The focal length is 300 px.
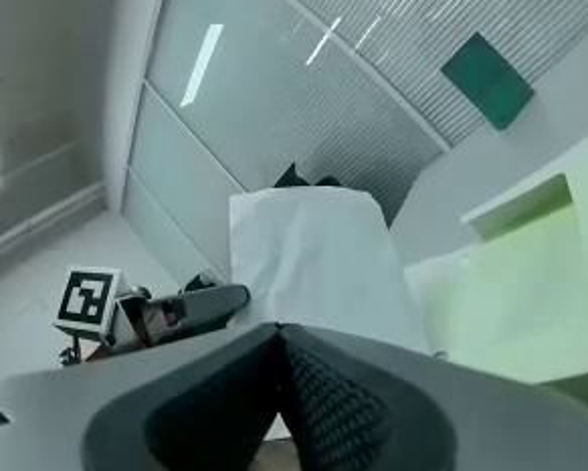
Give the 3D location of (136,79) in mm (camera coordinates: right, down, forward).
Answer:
(-1194, -1131, 1935)

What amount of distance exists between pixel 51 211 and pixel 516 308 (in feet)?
13.006

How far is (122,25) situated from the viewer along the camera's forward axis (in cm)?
168.9

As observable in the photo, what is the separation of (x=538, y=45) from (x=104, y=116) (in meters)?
3.278

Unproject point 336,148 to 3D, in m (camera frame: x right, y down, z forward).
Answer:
(0.208, -0.417, 1.427)

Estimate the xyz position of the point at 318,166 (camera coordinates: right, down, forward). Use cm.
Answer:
(12.8, -35.5, 155.7)

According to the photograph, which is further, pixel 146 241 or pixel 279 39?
pixel 146 241

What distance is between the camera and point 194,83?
1682 millimetres

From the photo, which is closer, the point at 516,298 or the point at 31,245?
the point at 516,298

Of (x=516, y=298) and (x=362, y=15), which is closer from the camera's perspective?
(x=516, y=298)

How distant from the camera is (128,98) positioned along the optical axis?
6.942 feet

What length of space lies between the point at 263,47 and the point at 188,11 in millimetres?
572

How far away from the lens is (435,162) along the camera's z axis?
1.157 metres

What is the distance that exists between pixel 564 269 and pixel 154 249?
12.763 feet

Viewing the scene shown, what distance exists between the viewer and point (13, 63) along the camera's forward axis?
192.3 centimetres

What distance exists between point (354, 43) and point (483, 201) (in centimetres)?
86.0

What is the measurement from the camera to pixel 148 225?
3318 millimetres

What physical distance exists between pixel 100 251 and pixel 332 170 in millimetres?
3281

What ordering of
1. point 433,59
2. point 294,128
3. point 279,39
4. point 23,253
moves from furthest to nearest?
point 23,253
point 294,128
point 279,39
point 433,59

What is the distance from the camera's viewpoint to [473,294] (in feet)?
1.371

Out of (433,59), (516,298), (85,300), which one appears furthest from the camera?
(433,59)

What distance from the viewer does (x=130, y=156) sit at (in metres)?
2.671

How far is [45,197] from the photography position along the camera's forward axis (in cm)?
316.5
